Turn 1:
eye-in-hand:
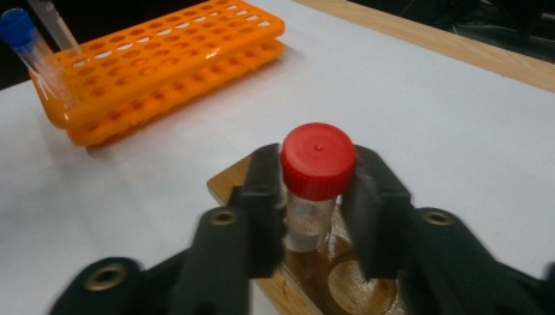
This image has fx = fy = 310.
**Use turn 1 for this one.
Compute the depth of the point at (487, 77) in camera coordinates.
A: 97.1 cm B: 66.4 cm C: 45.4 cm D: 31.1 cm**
D

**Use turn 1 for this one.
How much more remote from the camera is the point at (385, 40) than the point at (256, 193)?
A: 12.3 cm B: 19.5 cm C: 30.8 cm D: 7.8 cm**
C

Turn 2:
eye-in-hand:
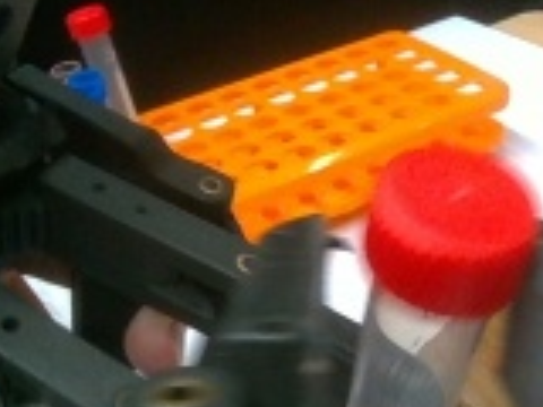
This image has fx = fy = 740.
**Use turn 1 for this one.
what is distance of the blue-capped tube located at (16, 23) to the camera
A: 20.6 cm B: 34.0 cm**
A

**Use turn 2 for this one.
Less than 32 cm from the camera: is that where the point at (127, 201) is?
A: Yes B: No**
A

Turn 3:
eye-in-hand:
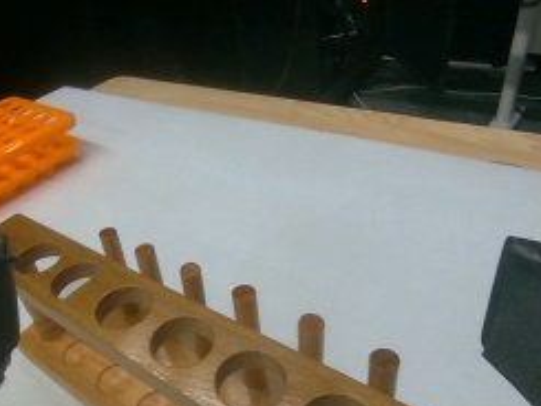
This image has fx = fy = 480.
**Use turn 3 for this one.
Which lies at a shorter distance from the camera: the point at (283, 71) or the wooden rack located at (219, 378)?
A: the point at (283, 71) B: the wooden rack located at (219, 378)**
B

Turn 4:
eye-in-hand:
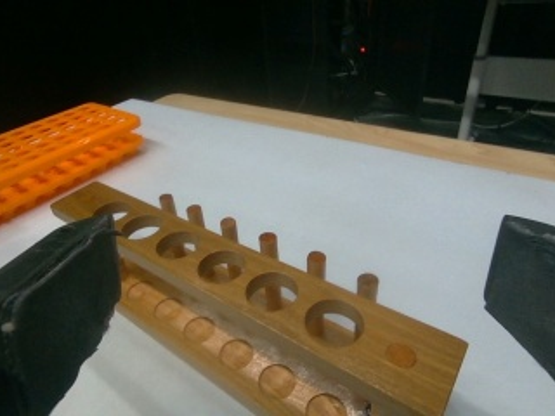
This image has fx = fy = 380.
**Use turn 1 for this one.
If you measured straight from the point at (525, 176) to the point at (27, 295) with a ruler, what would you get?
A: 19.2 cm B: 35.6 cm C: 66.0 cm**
B

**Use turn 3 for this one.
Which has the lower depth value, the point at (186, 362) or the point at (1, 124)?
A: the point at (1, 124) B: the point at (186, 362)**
B

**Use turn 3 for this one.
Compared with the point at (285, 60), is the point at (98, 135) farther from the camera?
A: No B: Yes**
A

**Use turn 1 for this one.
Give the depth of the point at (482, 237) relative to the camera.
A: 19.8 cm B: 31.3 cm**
A

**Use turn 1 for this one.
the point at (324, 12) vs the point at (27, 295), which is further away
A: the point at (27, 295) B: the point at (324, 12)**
B

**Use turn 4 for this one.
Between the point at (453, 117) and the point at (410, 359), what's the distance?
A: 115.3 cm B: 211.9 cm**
B

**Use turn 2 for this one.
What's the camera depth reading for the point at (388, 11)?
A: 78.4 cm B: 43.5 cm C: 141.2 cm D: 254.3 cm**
C

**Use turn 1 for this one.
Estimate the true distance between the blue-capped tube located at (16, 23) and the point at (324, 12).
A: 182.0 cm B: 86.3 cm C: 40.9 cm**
C

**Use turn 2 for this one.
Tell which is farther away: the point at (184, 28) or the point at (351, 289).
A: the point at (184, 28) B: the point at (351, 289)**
A

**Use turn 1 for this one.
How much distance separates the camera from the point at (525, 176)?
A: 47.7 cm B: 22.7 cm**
B

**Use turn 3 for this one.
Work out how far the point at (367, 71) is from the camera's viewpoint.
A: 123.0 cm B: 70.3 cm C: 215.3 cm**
C

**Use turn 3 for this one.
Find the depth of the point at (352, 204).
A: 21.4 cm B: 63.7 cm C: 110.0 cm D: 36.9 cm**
D

